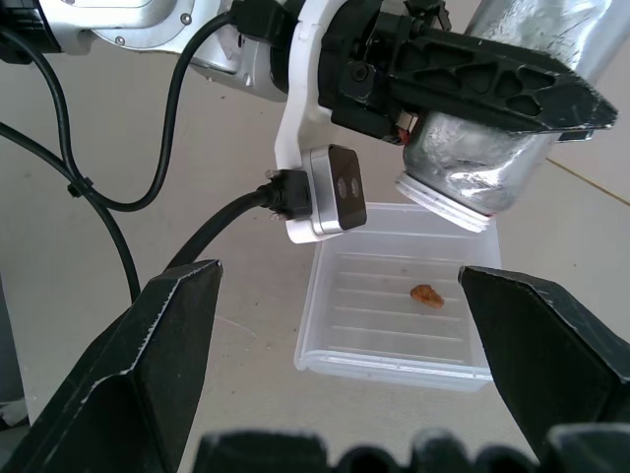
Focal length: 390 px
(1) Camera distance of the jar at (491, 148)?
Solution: Around 0.12 meters.
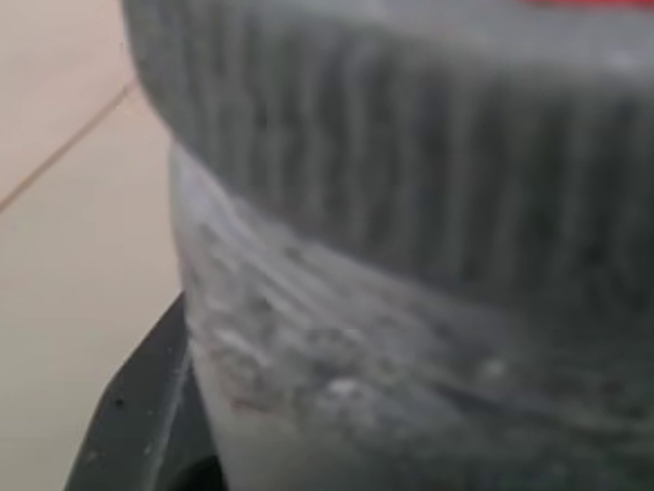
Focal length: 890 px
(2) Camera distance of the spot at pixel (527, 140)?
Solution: Around 0.05 meters.
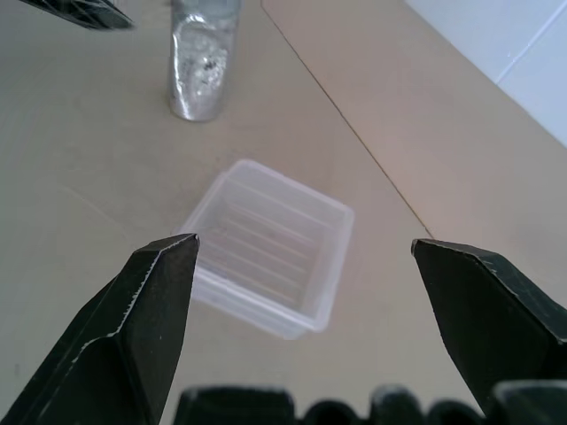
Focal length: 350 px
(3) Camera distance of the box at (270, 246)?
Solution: Around 0.28 meters.
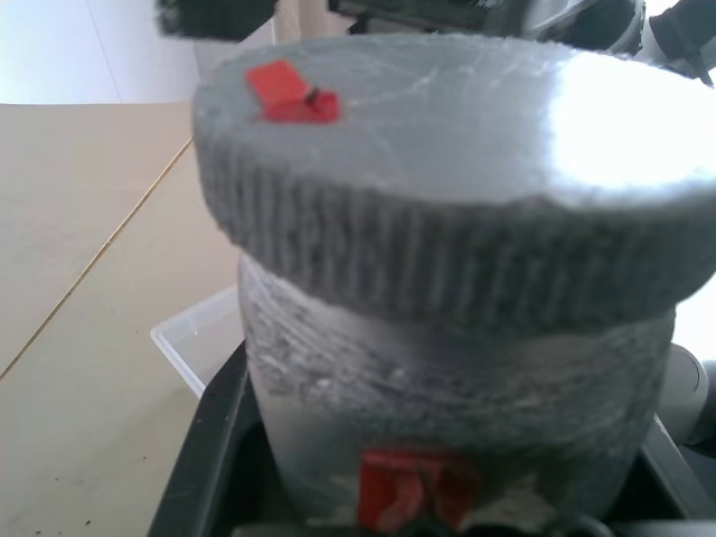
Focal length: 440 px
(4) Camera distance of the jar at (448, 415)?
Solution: Around 0.06 meters.
